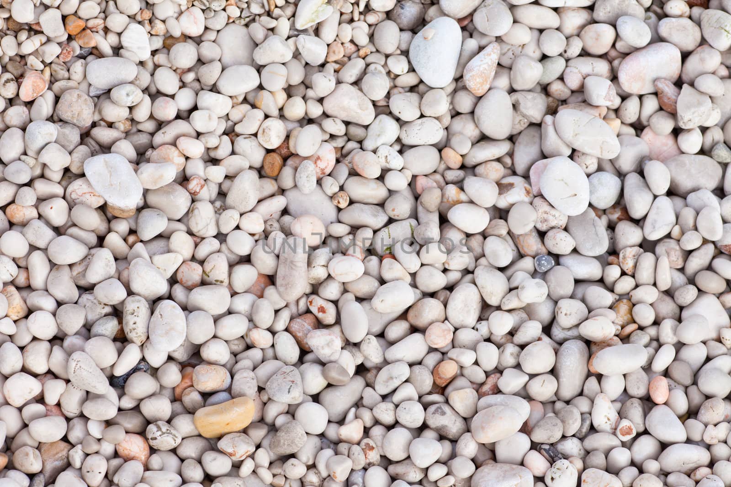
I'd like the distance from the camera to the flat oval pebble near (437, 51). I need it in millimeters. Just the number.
594
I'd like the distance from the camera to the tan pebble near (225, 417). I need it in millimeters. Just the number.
529
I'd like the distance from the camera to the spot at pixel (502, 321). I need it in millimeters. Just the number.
563
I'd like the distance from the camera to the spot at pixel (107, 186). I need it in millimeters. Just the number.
555
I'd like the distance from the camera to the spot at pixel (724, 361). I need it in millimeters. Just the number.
553
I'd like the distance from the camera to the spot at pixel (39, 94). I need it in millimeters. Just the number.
568
